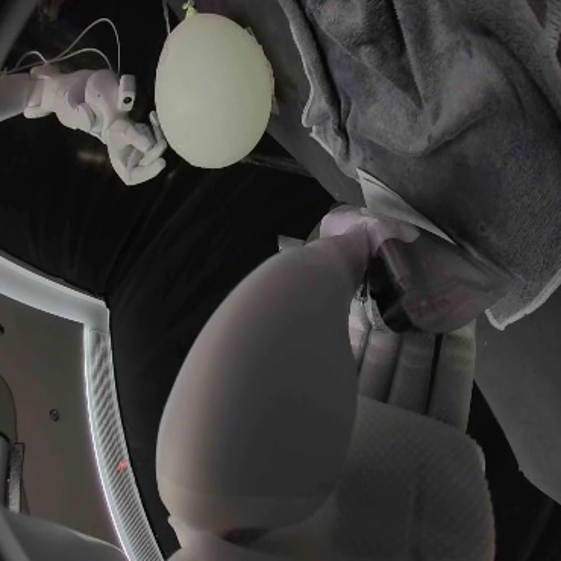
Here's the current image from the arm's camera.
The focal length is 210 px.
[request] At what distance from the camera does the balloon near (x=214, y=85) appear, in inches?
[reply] Roughly 7 in.
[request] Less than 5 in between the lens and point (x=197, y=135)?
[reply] No.
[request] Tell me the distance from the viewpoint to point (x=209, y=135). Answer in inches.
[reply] Around 9 in.
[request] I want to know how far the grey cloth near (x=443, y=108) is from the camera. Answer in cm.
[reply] Its depth is about 7 cm.
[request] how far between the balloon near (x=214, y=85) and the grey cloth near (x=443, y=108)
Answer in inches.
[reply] It comes to 9 in.
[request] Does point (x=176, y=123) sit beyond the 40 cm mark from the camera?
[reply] No.
